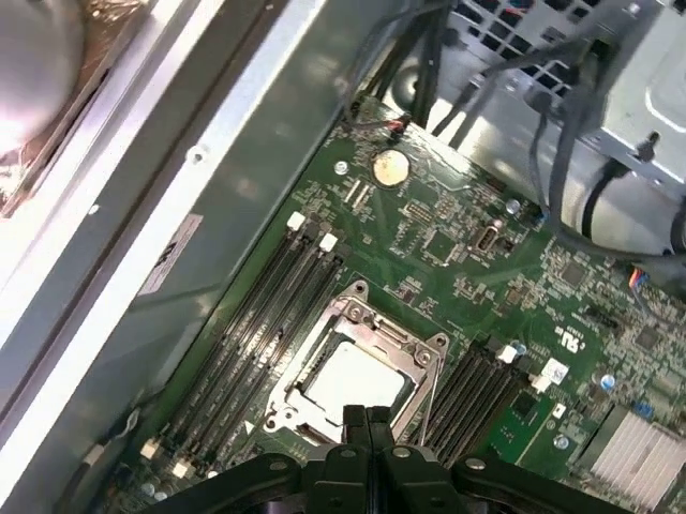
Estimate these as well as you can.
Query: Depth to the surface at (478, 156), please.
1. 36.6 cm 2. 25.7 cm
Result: 2
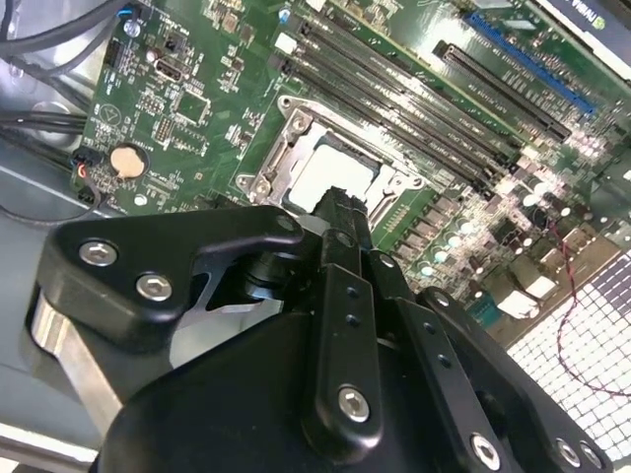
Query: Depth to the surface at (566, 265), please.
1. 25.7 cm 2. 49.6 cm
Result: 1
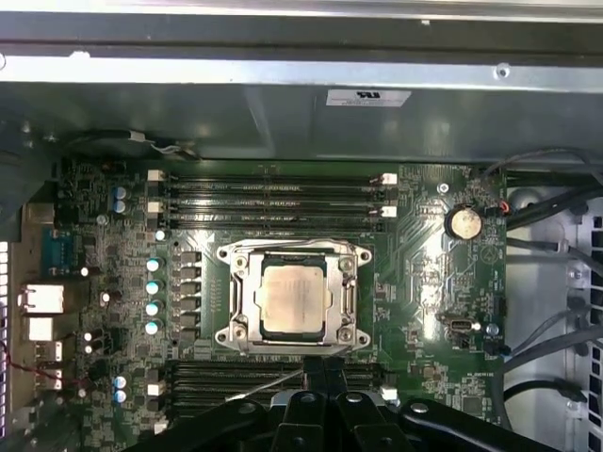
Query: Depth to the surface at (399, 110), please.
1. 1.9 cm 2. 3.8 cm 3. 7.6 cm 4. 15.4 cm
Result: 4
